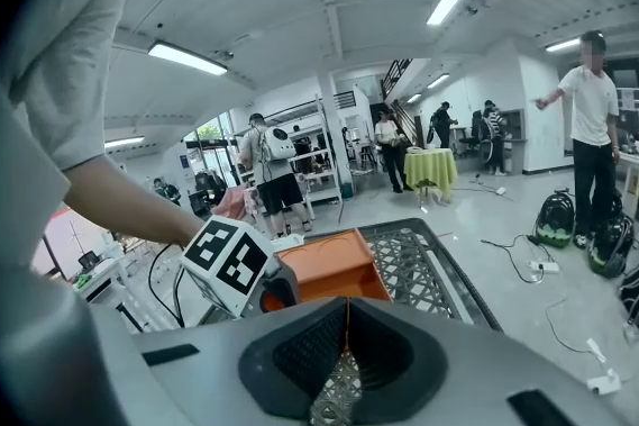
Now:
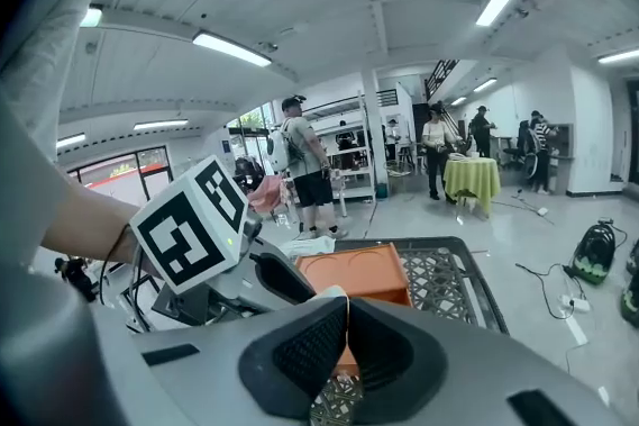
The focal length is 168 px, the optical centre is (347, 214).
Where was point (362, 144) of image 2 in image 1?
[323, 147]
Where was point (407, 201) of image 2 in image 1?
[372, 198]
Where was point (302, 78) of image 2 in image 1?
[259, 85]
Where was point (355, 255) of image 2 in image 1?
[323, 244]
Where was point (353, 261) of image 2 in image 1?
[321, 249]
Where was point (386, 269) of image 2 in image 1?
[353, 250]
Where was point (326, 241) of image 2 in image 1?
[294, 237]
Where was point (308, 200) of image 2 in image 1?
[274, 208]
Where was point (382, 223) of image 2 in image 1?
[350, 220]
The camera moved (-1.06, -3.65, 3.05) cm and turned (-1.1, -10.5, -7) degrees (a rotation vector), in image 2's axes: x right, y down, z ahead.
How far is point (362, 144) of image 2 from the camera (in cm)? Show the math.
Match in image 1: (323, 147)
Lens distortion: small
Corrected for the turn = (323, 147) rotated by (1.1, 10.5, 7) degrees = (362, 143)
Disparity in y = 143 - 144 = -1 px, too small to triangulate
Estimated depth ~ 308.1 cm
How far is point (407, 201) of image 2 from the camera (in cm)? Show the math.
Match in image 1: (372, 198)
Lens distortion: small
Corrected for the turn = (372, 198) rotated by (1.1, 10.5, 7) degrees = (407, 199)
Disparity in y = 199 - 201 = -2 px, too small to triangulate
Estimated depth ~ 287.9 cm
